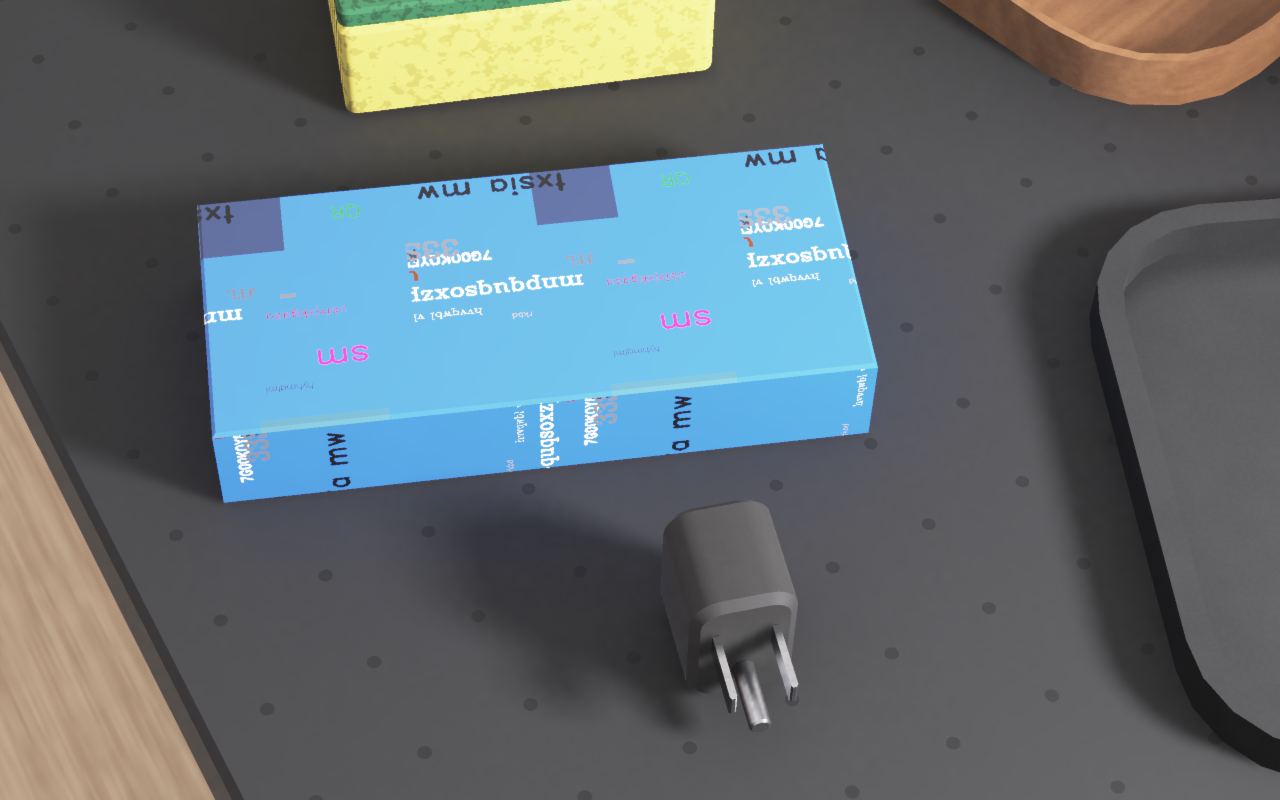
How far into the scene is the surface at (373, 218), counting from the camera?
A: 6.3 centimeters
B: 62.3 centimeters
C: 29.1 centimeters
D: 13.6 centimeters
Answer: B: 62.3 centimeters
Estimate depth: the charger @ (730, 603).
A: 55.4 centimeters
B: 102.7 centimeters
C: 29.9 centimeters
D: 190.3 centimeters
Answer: A: 55.4 centimeters
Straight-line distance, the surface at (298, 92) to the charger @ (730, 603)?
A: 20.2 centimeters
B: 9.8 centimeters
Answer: A: 20.2 centimeters
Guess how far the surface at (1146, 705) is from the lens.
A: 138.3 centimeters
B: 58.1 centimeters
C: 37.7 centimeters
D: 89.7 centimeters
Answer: B: 58.1 centimeters
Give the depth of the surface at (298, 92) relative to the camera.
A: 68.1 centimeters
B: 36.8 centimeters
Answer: A: 68.1 centimeters
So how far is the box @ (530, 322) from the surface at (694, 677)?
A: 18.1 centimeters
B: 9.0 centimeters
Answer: B: 9.0 centimeters
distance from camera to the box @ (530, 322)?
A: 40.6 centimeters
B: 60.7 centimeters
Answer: B: 60.7 centimeters
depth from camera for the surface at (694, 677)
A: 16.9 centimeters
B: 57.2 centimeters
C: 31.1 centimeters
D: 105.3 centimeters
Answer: B: 57.2 centimeters
